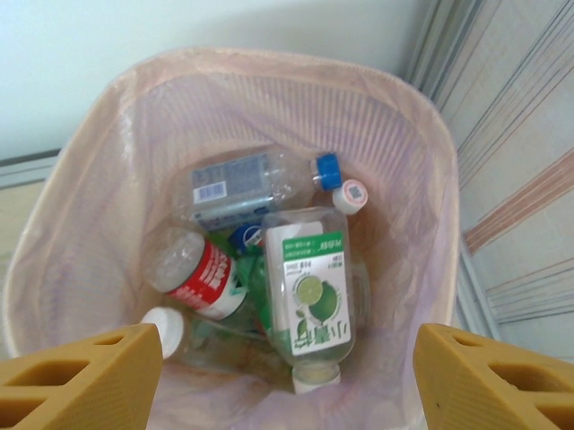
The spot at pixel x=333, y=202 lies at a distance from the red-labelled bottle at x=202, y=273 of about 136 mm.
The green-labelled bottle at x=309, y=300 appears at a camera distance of 276 mm.
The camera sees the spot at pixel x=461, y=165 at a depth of 511 mm.
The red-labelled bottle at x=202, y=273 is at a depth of 308 mm.
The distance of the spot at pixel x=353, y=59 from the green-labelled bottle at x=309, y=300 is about 458 mm.
